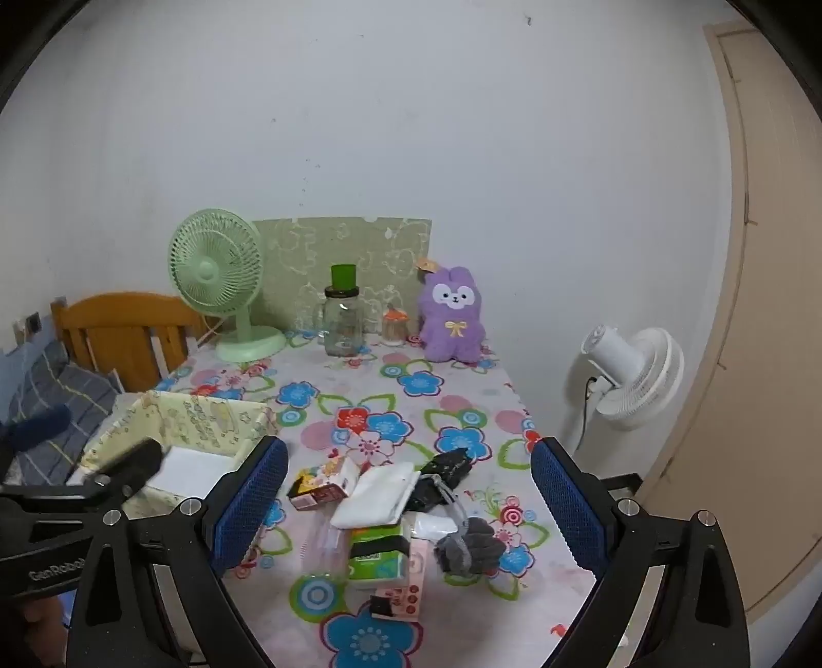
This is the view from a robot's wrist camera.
Q: Which would take more copies to span the length of a table: the small carton at pixel (332,481) or the purple plush rabbit?
A: The small carton.
Q: Suppose a gap were cut just big enough for the purple plush rabbit to drop through. Could the small carton at pixel (332,481) be dropped through it?
A: Yes.
